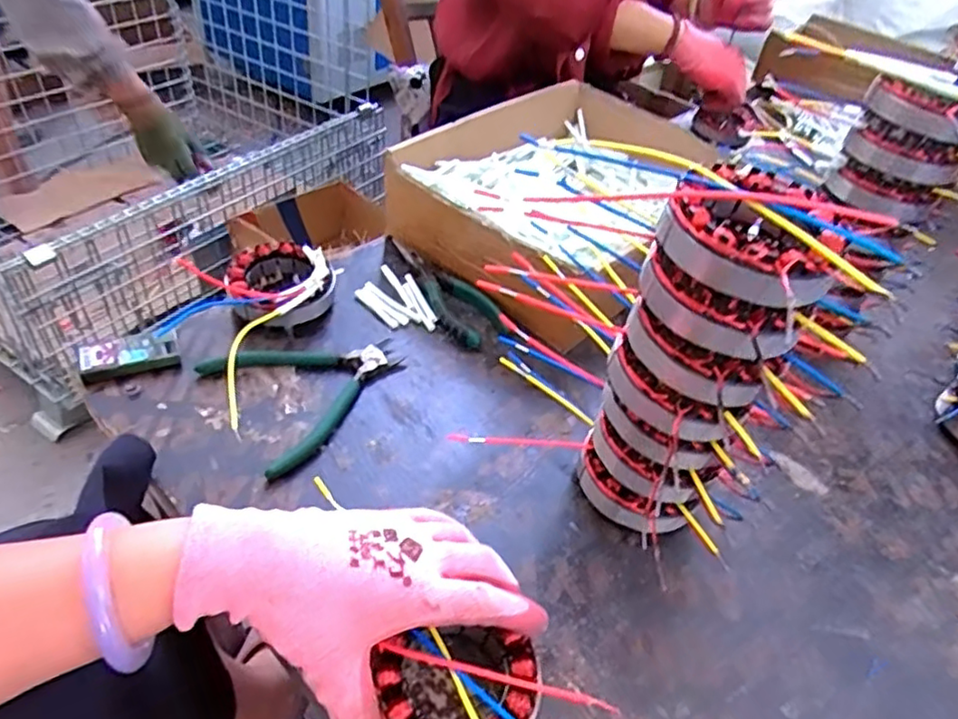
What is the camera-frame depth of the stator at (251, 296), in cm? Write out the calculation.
Opposite edges: (319, 246), (236, 434)
True size across the view ~ 16.7 cm
Size in pixels = sqrt((319 - 236)**2 + (434 - 246)**2) = 206 px
Focal length ~ 640 px
Depth = focal length * true size / size in pixels = 640 * 16.7 / 206 = 51.9 cm
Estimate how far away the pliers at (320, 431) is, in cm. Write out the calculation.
Opposite edges: (194, 369), (402, 358)
True size across the view ~ 15.8 cm
Size in pixels = sqrt((402 - 194)**2 + (369 - 358)**2) = 208 px
Depth = focal length * true size / size in pixels = 640 * 15.8 / 208 = 48.6 cm
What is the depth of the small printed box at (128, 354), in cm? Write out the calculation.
Opposite edges: (78, 365), (178, 346)
True size across the view ~ 7.7 cm
Size in pixels = sqrt((178 - 78)**2 + (365 - 346)**2) = 102 px
Depth = focal length * true size / size in pixels = 640 * 7.7 / 102 = 48.3 cm
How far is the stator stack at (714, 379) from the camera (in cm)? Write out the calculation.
Opposite edges: (762, 214), (615, 524)
True size across the view ~ 20.3 cm
Size in pixels = sqrt((762 - 615)**2 + (524 - 214)**2) = 343 px
Depth = focal length * true size / size in pixels = 640 * 20.3 / 343 = 37.9 cm
